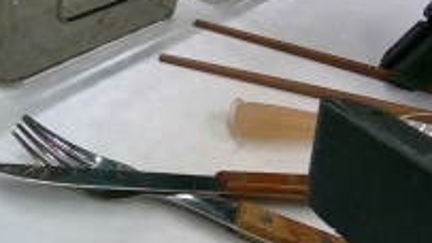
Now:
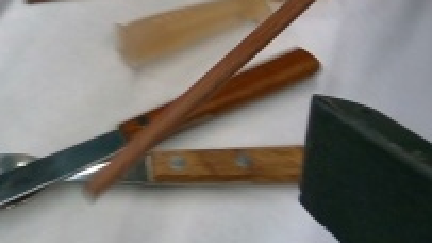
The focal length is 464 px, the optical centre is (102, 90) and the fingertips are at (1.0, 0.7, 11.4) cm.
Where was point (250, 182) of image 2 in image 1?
out of view
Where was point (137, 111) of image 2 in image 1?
[235, 169]
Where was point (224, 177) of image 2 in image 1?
out of view
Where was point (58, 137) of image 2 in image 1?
[157, 165]
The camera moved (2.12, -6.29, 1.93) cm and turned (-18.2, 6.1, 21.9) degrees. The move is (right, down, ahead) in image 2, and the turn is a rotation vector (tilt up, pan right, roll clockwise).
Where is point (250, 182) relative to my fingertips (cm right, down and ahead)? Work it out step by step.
Same point in image 1: out of view, so can't triangulate
Depth ≈ 18.5 cm
Right of the camera = (x - centre x) · depth / focal length = (250 - 102) · 18.5 / 464 = 5.9 cm
Down from the camera = (y - centre y) · depth / focal length = (182 - 90) · 18.5 / 464 = 3.7 cm
Offset = (right, down, depth) - fingertips = (5.9, 3.7, 18.5) - (1.0, 0.7, 11.4) = (4.9, 3.0, 7.1) cm
Is that point where the fingertips would close? no
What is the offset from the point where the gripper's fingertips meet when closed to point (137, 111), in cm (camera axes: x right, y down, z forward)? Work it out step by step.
Same point in image 1: (235, 169)
Lens distortion: small
Corrected for the turn = (235, 169) rotated by (18.2, -6.1, -21.9) degrees = (177, -22)
Shift in y = -22 - 111 = -133 px
Pixels from centre = -22 - 90 = -112 px
Depth = (focal length · move down - pixels from centre · move ahead) / shift = (464 · (-6.29) - (-112) · 1.93) / (-133) = (-2918.56 - (-216.16)) / (-133) = -2702.4 / (-133) = 20.3 cm
Right of the camera = (x - centre x) · depth / focal length = (137 - 102) · 20.3 / 464 = 1.5 cm
Down from the camera = (y - centre y) · depth / focal length = (111 - 90) · 20.3 / 464 = 0.9 cm
Offset = (right, down, depth) - fingertips = (1.5, 0.9, 20.3) - (1.0, 0.7, 11.4) = (0.5, 0.2, 8.9) cm
Is that point where the fingertips would close? no
